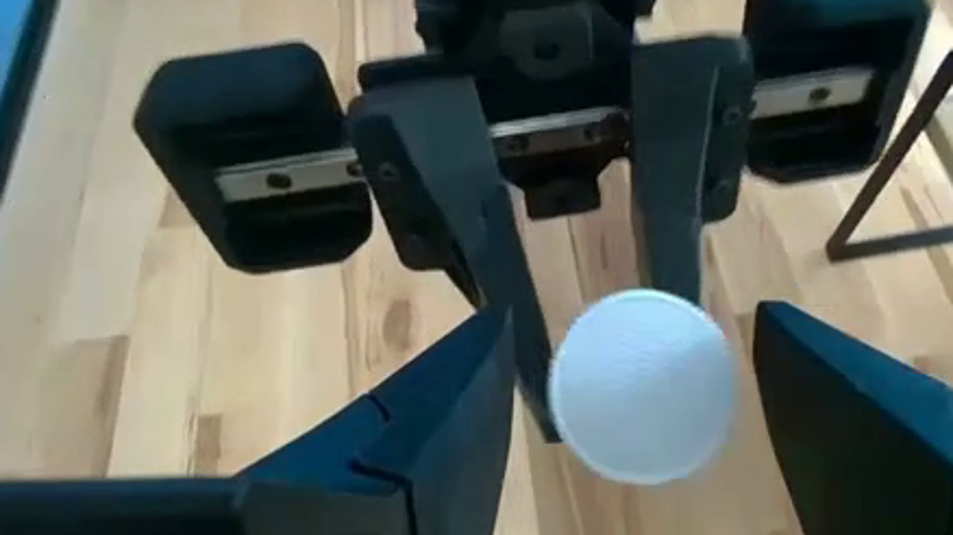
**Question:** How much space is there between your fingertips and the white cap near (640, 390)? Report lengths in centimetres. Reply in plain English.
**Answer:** The white cap near (640, 390) sits 1.1cm from the gripper's fingertips.

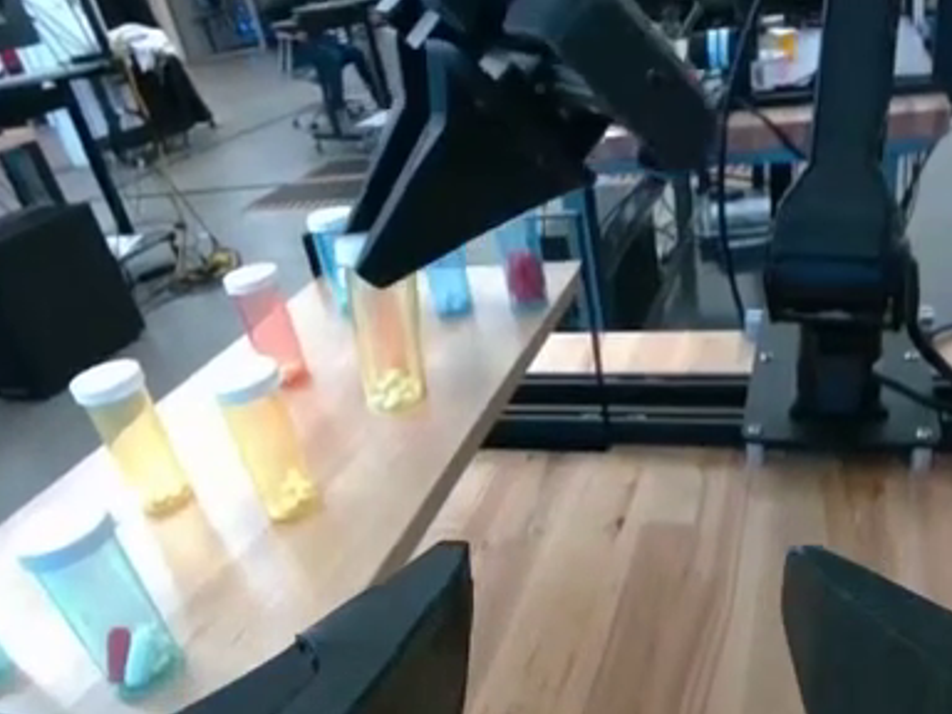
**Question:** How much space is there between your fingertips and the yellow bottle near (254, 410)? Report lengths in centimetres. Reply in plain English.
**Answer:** The yellow bottle near (254, 410) sits 22.3cm from the gripper's fingertips.

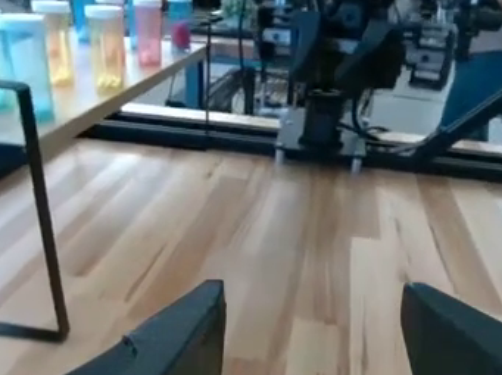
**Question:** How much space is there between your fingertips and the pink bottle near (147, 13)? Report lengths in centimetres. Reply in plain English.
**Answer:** The pink bottle near (147, 13) sits 42.7cm from the gripper's fingertips.

